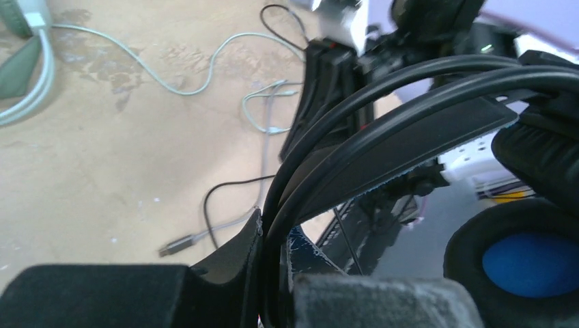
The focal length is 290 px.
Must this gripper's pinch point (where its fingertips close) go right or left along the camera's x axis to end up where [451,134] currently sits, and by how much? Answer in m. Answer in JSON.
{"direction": "right", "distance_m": 0.056}

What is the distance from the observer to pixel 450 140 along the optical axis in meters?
0.090

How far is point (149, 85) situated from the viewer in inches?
18.02

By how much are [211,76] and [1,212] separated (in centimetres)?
34.0

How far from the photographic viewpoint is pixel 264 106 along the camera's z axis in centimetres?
55.9

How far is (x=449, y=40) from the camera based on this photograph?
280 millimetres

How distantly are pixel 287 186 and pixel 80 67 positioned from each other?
1.481 feet

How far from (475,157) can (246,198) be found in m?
0.377

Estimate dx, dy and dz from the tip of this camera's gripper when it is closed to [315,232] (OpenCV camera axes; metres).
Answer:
(0.046, 0.093, 0.379)

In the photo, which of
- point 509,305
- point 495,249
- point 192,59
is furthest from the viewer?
point 192,59

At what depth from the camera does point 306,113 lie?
304mm

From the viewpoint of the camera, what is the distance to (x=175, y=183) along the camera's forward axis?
432 millimetres

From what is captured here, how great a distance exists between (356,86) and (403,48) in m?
0.064

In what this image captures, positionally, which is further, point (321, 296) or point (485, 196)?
point (485, 196)

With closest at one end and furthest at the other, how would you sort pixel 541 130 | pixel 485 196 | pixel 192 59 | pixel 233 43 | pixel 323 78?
1. pixel 541 130
2. pixel 323 78
3. pixel 192 59
4. pixel 233 43
5. pixel 485 196

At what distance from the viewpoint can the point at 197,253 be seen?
1.366ft

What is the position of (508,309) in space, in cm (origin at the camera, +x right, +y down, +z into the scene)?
(11.5, 7.6, 15.6)

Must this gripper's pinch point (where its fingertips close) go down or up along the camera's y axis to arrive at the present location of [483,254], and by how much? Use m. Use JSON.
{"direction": "down", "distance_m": 0.029}

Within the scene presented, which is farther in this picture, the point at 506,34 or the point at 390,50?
the point at 506,34

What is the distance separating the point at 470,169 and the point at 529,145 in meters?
0.394

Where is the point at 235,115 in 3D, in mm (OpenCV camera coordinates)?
(-103, -92, 521)

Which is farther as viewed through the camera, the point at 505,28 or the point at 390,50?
the point at 505,28

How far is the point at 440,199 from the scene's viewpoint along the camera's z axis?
0.736m

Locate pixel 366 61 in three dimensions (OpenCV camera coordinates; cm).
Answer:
(6.6, -9.5, 26.5)

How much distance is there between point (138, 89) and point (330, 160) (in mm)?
449

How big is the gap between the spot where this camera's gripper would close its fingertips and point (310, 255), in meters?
0.056

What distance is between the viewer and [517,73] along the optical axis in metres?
0.085
